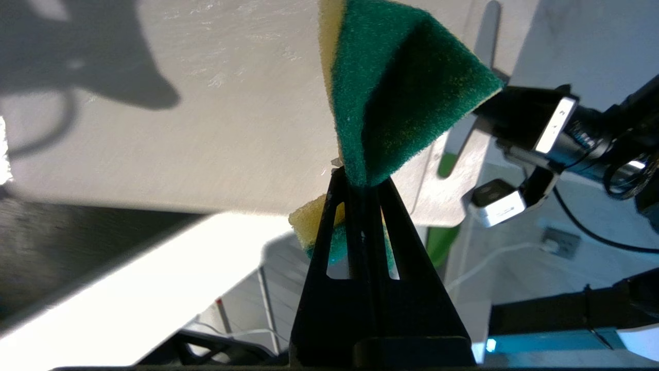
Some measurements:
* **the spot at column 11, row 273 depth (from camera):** 27.1 centimeters
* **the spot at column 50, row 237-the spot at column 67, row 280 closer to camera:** The spot at column 67, row 280
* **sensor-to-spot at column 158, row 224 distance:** 30.9 centimeters
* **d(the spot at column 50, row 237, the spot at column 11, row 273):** 4.5 centimeters
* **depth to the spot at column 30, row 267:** 27.6 centimeters
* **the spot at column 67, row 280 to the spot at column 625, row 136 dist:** 48.1 centimeters
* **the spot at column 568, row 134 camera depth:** 28.1 centimeters
